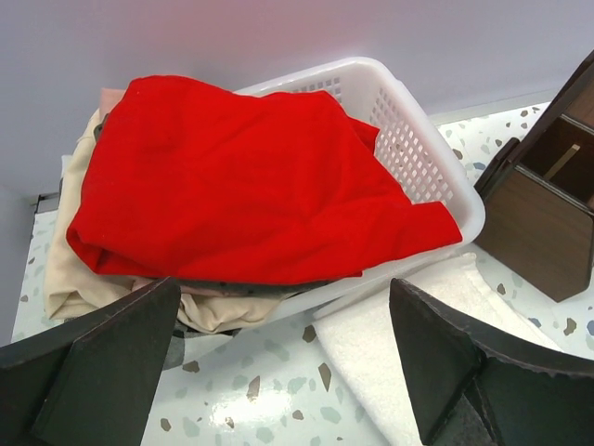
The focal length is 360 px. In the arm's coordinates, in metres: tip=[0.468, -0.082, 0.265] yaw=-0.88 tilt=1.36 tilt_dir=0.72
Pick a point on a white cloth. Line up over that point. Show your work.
White cloth: pixel (355, 334)
Spot straight below the gripper: (322, 372)
Error right in the image ≈ 0.036 m
Error up in the image ≈ 0.028 m
Image right, in the arm's axes = (cos(yaw), sin(yaw)) = (cos(-0.88), sin(-0.88)) = (0.637, -0.771)
Image up, in the arm's axes = (-sin(yaw), cos(yaw)) = (0.771, 0.637)
Move = error right × image right + error up × image up = 0.036 × (0.637, -0.771) + 0.028 × (0.771, 0.637) = (0.045, -0.010) m
New position = tip + move = (0.468, -0.082) + (0.045, -0.010) = (0.513, -0.092) m
Length of the move = √(0.045² + (-0.010)²) = 0.046 m
Lined up to begin with (within 0.02 m)? 0.046 ≥ 0.02, so no
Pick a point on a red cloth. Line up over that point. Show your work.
Red cloth: pixel (213, 183)
Spot straight below the gripper: (322, 372)
Error right in the image ≈ -0.074 m
Error up in the image ≈ 0.125 m
Image right, in the arm's axes = (cos(yaw), sin(yaw)) = (cos(-0.88), sin(-0.88)) = (0.637, -0.771)
Image up, in the arm's axes = (-sin(yaw), cos(yaw)) = (0.771, 0.637)
Move = error right × image right + error up × image up = -0.074 × (0.637, -0.771) + 0.125 × (0.771, 0.637) = (0.049, 0.137) m
New position = tip + move = (0.468, -0.082) + (0.049, 0.137) = (0.517, 0.055) m
Length of the move = √(0.049² + 0.137²) = 0.145 m
Lined up to begin with (within 0.02 m)? 0.145 ≥ 0.02, so no
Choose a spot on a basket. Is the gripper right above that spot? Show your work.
Basket: pixel (411, 149)
Spot straight below the gripper: (322, 372)
Error right in the image ≈ 0.109 m
Error up in the image ≈ 0.213 m
Image right, in the arm's axes = (cos(yaw), sin(yaw)) = (cos(-0.88), sin(-0.88)) = (0.637, -0.771)
Image up, in the arm's axes = (-sin(yaw), cos(yaw)) = (0.771, 0.637)
Move = error right × image right + error up × image up = 0.109 × (0.637, -0.771) + 0.213 × (0.771, 0.637) = (0.234, 0.052) m
New position = tip + move = (0.468, -0.082) + (0.234, 0.052) = (0.702, -0.030) m
Length of the move = √(0.234² + 0.052²) = 0.240 m
Lined up (within 0.02 m)? 0.240 ≥ 0.02, so no
